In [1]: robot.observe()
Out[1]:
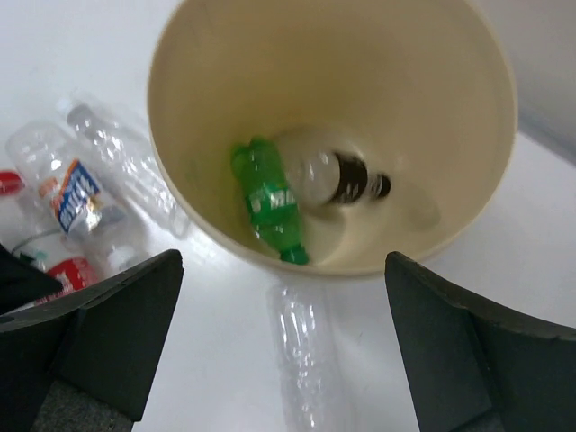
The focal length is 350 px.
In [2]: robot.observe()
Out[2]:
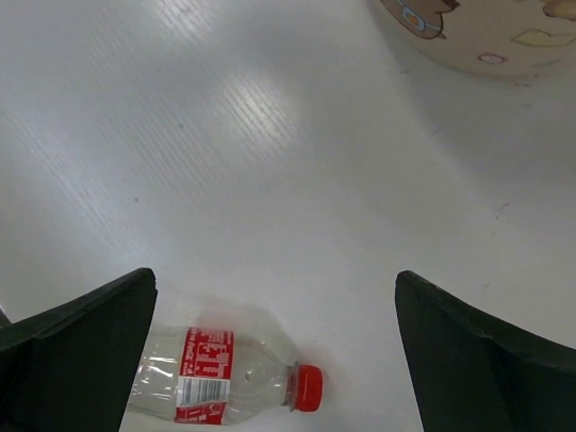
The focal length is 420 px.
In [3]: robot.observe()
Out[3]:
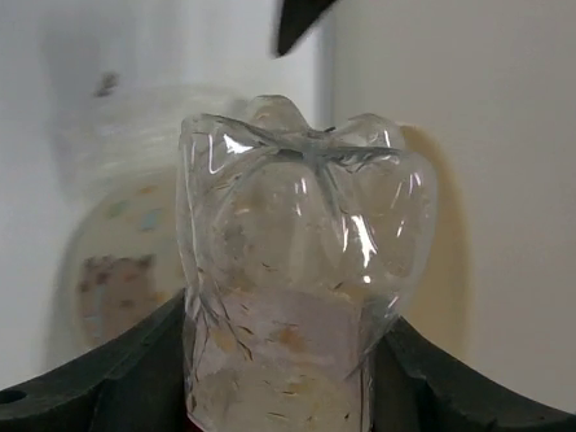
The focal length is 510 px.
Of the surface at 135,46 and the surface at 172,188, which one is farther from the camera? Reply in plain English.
The surface at 135,46 is the farther one.
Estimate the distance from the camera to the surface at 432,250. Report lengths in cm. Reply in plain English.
It's about 41.8 centimetres away.
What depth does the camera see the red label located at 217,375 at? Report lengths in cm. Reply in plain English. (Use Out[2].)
25.1 centimetres.
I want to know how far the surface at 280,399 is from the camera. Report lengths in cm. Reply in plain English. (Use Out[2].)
27.3 centimetres.
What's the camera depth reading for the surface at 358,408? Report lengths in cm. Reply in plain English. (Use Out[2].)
Estimated at 29.9 centimetres.
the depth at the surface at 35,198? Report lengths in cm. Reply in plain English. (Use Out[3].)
Its depth is about 37.6 centimetres.
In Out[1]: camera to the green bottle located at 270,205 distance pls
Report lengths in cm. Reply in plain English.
Roughly 36.5 centimetres.
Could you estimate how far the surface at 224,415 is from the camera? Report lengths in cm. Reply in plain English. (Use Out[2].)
Roughly 26.6 centimetres from the viewpoint.
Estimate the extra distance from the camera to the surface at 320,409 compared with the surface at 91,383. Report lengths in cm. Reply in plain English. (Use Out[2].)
Estimated 19.9 centimetres.
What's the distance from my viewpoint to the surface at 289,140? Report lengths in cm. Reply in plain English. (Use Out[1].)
45.6 centimetres or so.
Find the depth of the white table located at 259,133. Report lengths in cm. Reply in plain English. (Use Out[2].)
Its depth is about 29.6 centimetres.
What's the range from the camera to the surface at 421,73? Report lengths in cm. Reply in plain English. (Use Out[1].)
Close to 30.2 centimetres.
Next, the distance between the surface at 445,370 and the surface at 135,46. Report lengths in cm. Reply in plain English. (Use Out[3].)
Straight line: 43.0 centimetres.
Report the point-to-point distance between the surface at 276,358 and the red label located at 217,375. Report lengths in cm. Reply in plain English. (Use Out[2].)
Estimated: 5.8 centimetres.
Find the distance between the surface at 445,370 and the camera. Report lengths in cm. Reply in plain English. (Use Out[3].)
It's 8.8 centimetres away.
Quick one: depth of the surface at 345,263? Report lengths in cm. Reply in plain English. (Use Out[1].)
41.7 centimetres.
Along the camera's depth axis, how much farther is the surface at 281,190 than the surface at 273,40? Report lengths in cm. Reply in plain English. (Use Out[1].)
Around 5.8 centimetres deeper.
